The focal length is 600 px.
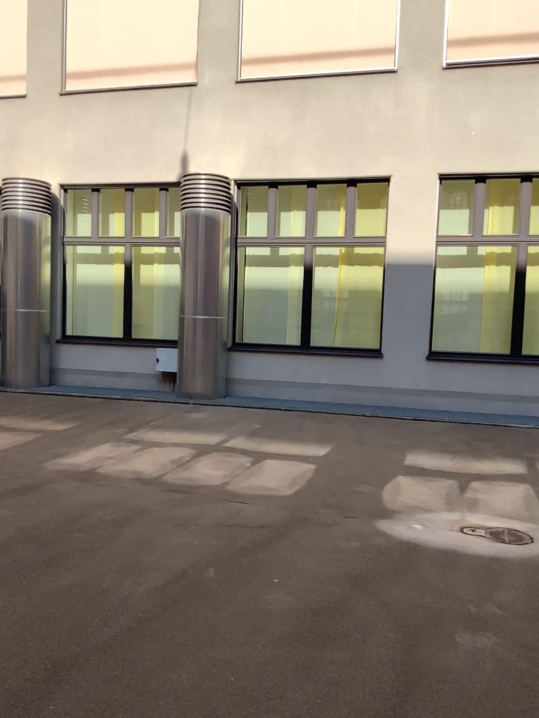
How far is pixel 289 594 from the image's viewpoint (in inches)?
125

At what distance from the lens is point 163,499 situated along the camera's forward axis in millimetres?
4684

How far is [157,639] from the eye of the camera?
2.67 m

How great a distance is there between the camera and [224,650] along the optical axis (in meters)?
2.60

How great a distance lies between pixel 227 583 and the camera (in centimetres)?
330

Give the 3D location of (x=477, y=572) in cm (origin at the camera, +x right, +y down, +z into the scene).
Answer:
(125, 131, 361)

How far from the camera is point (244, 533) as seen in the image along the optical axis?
4.10m

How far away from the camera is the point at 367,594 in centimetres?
323

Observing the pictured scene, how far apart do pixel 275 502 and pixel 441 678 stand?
243 centimetres

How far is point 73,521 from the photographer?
409cm

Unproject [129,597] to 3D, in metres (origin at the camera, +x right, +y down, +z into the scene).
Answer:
(-0.73, 1.24, 3.06)

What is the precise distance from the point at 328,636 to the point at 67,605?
1.28 metres

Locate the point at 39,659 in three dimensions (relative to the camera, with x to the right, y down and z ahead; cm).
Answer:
(-95, 125, 246)

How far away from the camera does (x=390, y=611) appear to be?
3039 mm
